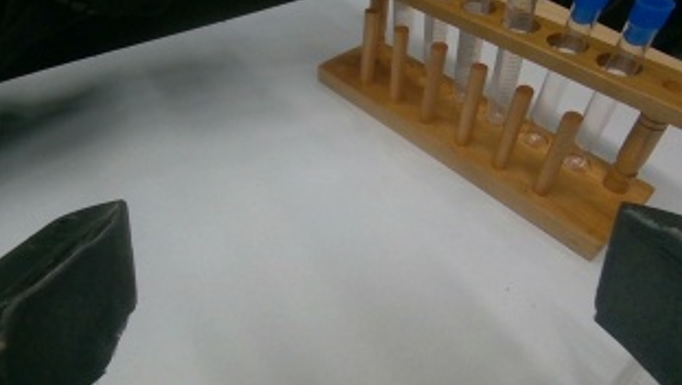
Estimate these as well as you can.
Is the point at column 22, row 31 at less than 40 centimetres from the camera? -> yes
Depth to the point at column 256, row 160, please. Reply in plain English. -> It's roughly 32.7 centimetres from the lens.
Need depth of the point at column 167, row 101 from the camera. Reply in plain English. -> Approximately 37.2 centimetres.
